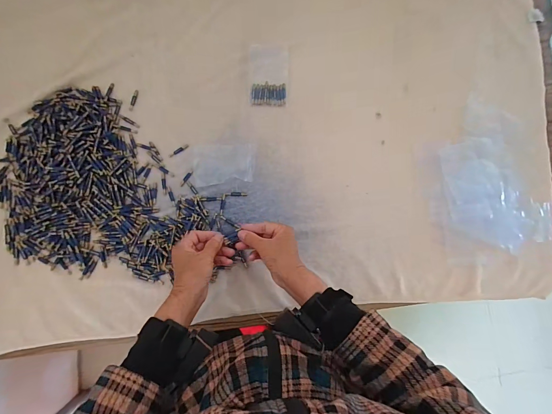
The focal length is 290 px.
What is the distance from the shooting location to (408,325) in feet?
6.432

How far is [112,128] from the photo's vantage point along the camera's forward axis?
0.528 m

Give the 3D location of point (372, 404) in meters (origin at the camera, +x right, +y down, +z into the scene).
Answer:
(0.085, 0.174, 0.258)

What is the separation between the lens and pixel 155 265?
51.6 cm

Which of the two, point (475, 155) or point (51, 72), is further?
point (475, 155)

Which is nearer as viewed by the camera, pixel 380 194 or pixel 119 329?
pixel 119 329

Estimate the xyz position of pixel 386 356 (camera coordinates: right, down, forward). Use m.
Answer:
(0.128, 0.173, 0.341)

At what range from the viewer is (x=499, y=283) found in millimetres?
588

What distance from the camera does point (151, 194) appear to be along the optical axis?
20.89 inches

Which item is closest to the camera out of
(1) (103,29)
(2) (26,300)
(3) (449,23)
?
(2) (26,300)

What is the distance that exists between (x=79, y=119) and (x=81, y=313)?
0.334m

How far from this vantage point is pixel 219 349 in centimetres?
40.4

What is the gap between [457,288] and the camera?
0.574 metres

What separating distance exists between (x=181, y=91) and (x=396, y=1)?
0.487 m

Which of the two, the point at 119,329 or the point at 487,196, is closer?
the point at 119,329

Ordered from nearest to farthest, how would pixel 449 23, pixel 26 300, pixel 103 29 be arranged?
pixel 26 300 < pixel 103 29 < pixel 449 23

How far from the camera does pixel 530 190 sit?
61.4cm

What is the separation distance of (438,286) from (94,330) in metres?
0.629

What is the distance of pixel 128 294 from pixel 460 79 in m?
0.769

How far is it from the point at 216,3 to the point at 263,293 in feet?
1.912

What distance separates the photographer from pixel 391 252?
22.40 inches

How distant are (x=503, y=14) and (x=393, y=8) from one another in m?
0.246

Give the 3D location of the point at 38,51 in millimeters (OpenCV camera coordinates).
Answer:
(-429, -280, 531)
